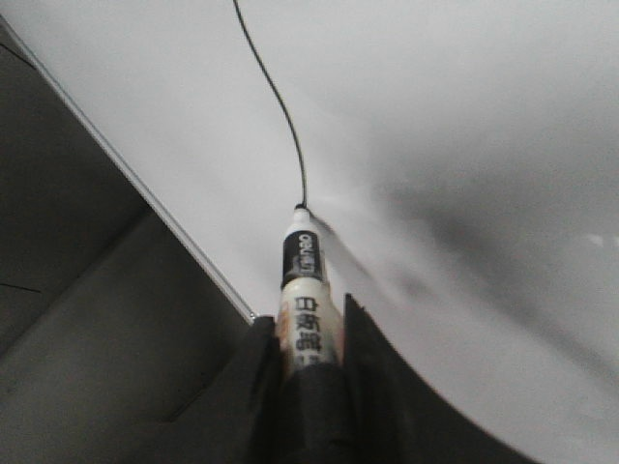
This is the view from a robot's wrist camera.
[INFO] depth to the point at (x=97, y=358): 113 centimeters
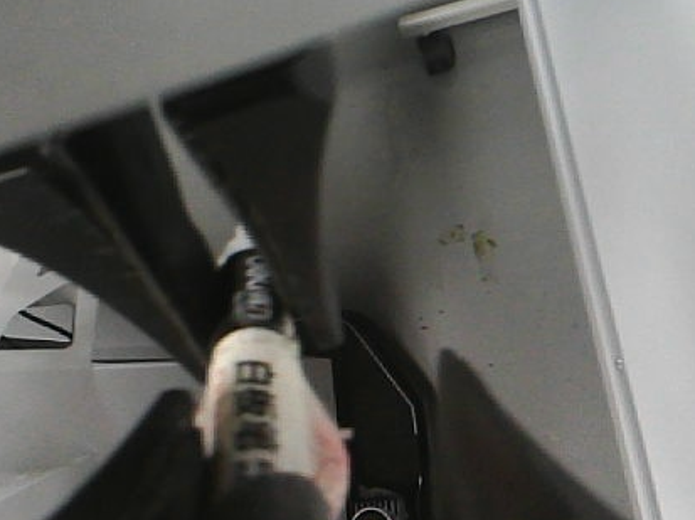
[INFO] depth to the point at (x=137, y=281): 14 centimeters
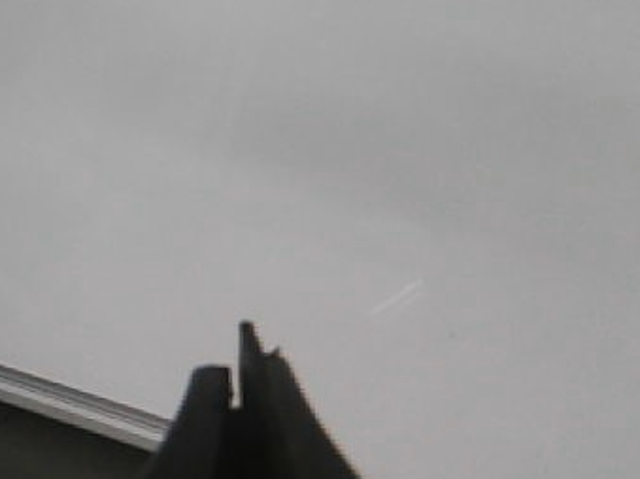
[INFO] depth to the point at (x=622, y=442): 35 centimeters
